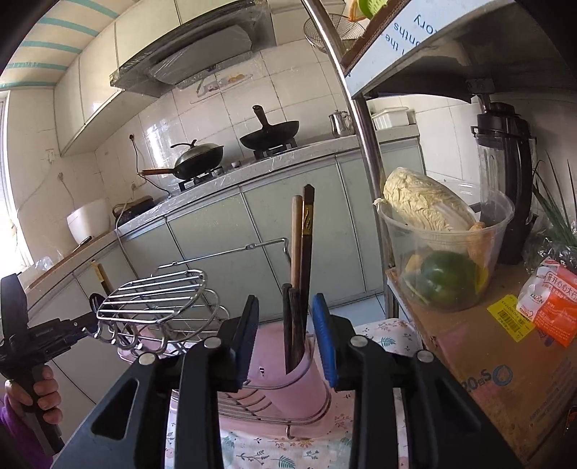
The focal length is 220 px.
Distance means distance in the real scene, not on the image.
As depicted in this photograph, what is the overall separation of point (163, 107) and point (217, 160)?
717mm

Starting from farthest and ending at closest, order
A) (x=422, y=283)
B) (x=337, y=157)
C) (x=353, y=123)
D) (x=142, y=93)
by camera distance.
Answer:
(x=142, y=93)
(x=337, y=157)
(x=353, y=123)
(x=422, y=283)

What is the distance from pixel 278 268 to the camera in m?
1.00

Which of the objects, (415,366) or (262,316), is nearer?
(415,366)

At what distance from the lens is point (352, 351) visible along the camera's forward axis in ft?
0.25

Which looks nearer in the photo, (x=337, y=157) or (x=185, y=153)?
(x=337, y=157)

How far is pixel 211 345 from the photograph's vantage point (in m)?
0.08

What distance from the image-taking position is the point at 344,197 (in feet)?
2.82

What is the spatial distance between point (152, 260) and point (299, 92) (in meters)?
1.30

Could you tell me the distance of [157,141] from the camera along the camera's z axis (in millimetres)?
1272

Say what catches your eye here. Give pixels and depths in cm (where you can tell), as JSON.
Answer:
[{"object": "steel shelf post", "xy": [364, 144], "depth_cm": 35.9}, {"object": "cardboard box", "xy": [487, 361]}, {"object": "blender", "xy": [505, 173]}]

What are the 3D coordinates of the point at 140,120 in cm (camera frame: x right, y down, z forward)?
(-109.4, -93.6, 119.4)

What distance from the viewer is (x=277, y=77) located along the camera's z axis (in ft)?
3.65

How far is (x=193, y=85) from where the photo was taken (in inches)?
44.04

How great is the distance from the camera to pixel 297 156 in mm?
794

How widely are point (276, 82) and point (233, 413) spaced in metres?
1.54

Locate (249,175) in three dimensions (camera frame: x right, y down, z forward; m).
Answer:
(-0.148, -0.273, 0.828)

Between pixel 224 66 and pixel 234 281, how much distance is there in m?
1.34
